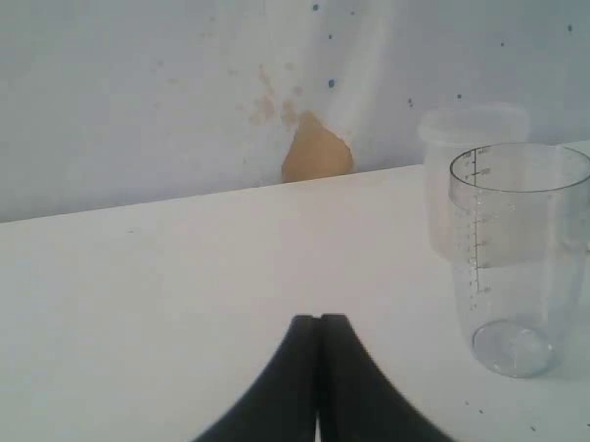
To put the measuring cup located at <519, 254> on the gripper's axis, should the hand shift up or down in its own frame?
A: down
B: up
A: down

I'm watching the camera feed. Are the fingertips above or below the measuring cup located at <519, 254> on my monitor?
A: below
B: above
A: below

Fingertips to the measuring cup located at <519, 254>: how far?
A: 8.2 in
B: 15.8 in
A: 8.2 in

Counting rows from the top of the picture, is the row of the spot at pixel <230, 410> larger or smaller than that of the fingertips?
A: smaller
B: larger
B: larger

